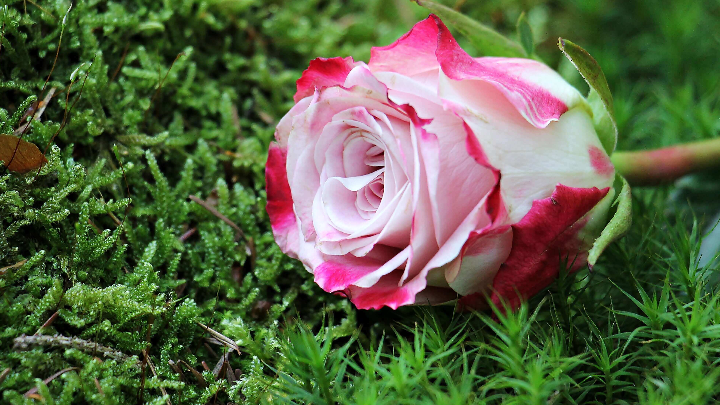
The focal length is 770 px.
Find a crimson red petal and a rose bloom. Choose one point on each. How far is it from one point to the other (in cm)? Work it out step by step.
Crimson red petal: pixel (542, 246), depth: about 13.0 cm
Rose bloom: pixel (436, 174), depth: about 12.1 cm
Difference in the image plane: about 2.2 cm
Depth difference = 13.0 - 12.1 = 0.9 cm
Total distance = sqrt(difference in the image plane^2 + depth difference^2) = sqrt(2.2^2 + 0.9^2) = 2.4 cm
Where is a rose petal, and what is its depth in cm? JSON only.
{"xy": [525, 145], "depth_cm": 13.2}
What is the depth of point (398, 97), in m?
0.128
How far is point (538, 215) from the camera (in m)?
0.128
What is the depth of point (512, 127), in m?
0.132
